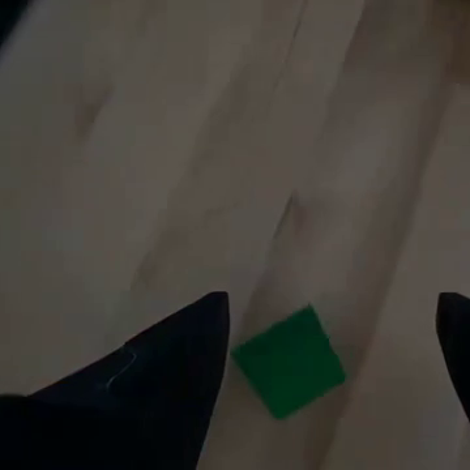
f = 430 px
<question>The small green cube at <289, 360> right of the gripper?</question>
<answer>No.</answer>
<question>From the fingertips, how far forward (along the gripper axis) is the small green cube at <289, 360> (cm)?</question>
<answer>About 3.6 centimetres.</answer>
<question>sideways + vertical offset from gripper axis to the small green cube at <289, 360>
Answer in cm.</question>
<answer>1.4 centimetres left, 4.3 centimetres down.</answer>
